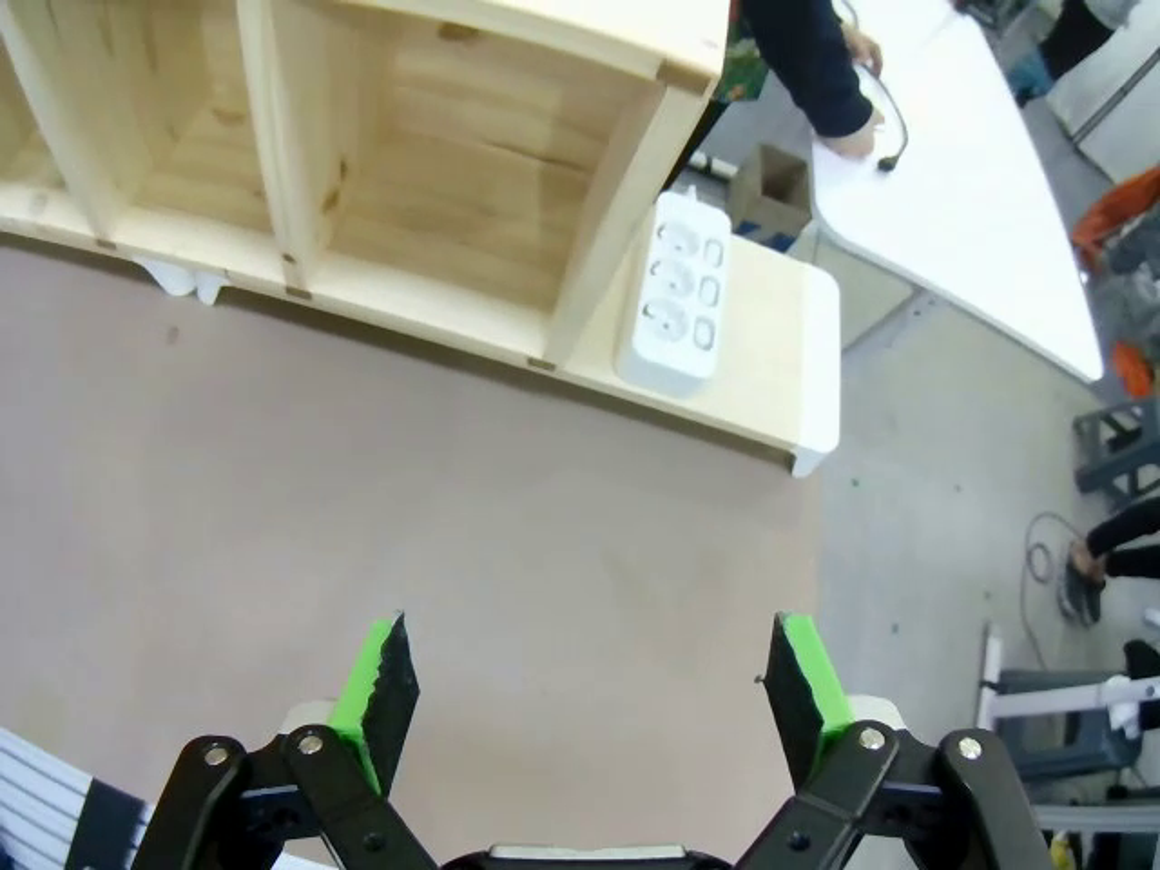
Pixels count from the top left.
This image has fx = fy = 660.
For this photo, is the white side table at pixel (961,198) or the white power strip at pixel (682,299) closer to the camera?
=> white power strip
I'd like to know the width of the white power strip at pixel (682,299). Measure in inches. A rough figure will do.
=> 3
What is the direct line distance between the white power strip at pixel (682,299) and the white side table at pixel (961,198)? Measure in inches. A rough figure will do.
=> 27
